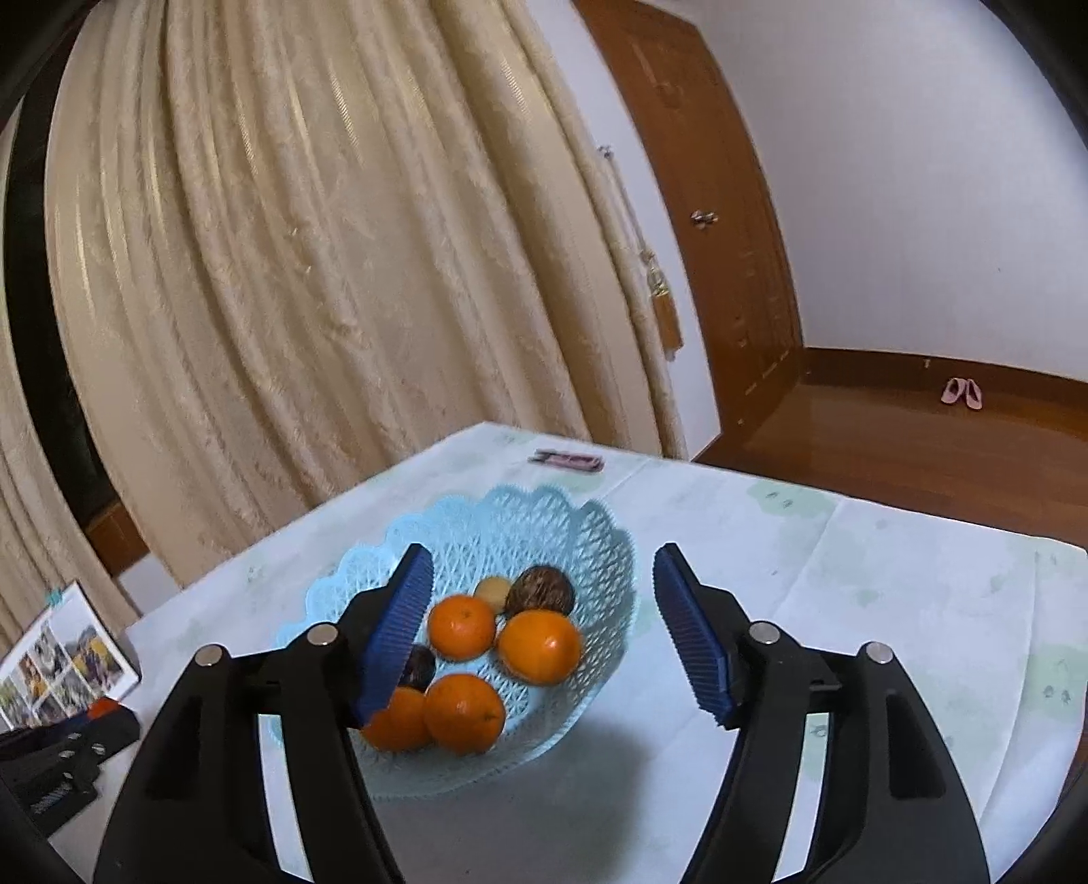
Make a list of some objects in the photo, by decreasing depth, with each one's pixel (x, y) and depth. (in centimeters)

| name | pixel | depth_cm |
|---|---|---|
| brown wooden door | [702, 155] | 130.3 |
| curtain tassel | [662, 300] | 118.0 |
| light blue plastic basket | [511, 530] | 27.6 |
| brown round fruit | [540, 587] | 22.0 |
| orange fruit | [461, 627] | 20.6 |
| dark purple fruit | [419, 670] | 19.7 |
| orange fruit | [543, 647] | 17.6 |
| orange fruit | [401, 726] | 15.6 |
| orange fruit | [464, 714] | 15.1 |

